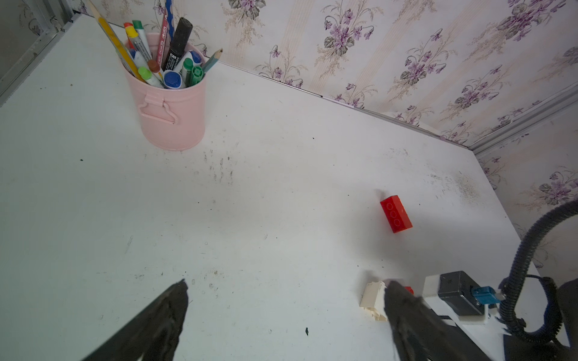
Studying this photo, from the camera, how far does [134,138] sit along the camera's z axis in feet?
1.011

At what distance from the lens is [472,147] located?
30.27 inches

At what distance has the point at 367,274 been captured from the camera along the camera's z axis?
1.134 ft

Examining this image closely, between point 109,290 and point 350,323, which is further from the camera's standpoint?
point 350,323

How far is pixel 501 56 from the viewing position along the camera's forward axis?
0.509 meters

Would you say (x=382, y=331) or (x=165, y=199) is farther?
(x=382, y=331)

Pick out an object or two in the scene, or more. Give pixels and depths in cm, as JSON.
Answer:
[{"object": "long red brick", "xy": [395, 214], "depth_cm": 40.5}]

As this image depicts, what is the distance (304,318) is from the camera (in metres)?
0.280

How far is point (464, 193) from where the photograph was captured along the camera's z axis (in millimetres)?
573

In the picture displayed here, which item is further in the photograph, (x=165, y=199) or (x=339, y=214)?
(x=339, y=214)

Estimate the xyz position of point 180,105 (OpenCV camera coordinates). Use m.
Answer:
(-0.131, -0.085, 0.252)

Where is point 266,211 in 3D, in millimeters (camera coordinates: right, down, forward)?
(-32, 50, 331)

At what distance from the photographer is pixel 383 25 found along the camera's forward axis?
444mm

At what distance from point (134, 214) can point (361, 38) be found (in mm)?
544

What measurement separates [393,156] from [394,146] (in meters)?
0.039

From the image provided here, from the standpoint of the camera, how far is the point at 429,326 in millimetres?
67

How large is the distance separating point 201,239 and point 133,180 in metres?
0.123

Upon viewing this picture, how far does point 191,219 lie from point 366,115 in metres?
0.512
